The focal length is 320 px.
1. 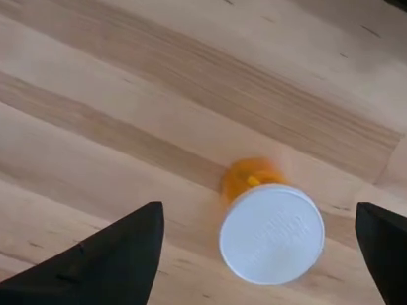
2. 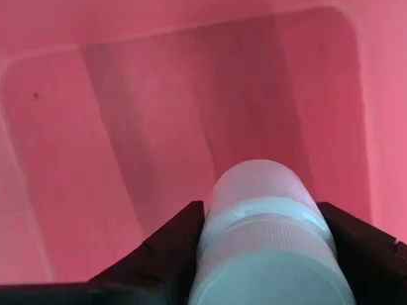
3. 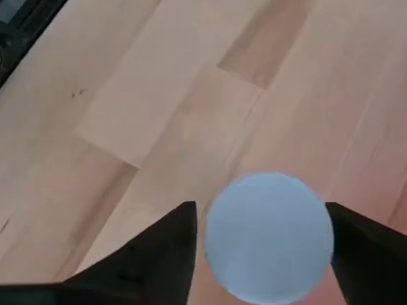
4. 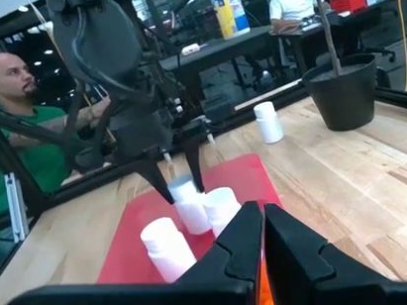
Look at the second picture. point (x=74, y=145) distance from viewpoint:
16.1 cm
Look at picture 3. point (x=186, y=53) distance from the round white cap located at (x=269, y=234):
12.7 cm
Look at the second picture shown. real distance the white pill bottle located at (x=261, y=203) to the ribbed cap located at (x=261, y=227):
1.0 cm
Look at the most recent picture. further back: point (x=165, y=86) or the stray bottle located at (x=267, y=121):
the stray bottle located at (x=267, y=121)
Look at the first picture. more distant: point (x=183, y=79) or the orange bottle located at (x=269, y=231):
point (x=183, y=79)
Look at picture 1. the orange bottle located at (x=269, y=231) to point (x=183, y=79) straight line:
10.0 cm
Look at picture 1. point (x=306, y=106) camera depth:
18.7 cm
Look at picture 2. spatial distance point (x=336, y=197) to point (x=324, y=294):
9.7 cm
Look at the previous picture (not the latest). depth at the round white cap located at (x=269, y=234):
8.5 cm
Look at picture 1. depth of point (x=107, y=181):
20.0 cm
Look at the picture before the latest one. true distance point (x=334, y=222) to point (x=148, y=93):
12.2 cm
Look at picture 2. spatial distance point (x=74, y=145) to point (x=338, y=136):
12.6 cm
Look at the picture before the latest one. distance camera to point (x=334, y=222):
8.9 cm
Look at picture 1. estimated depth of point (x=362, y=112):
18.6 cm
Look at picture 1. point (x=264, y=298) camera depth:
21.5 cm
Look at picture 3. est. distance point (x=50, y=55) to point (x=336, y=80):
16.0 cm
